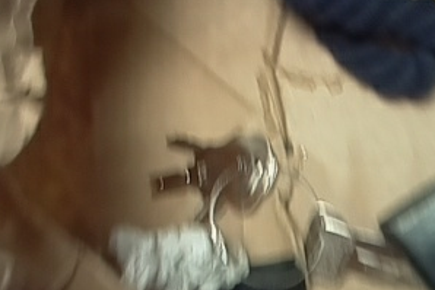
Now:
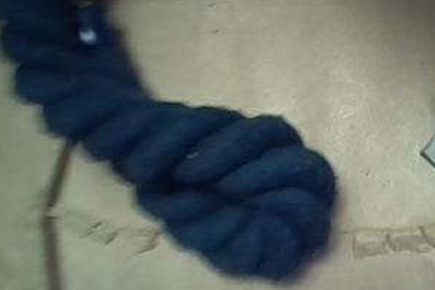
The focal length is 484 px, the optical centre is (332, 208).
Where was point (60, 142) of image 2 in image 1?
[276, 26]
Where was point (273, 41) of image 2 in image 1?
out of view
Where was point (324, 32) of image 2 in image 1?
out of view
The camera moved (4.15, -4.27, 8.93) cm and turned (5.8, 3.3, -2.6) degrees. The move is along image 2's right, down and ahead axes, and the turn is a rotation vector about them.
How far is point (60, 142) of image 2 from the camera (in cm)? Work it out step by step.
Match in image 1: (276, 26)
Lens distortion: too large to triangulate
Depth by eye ≈ 13.2 cm
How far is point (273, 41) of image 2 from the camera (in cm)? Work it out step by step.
Match in image 1: out of view, so can't triangulate
Depth by eye ≈ 13.4 cm
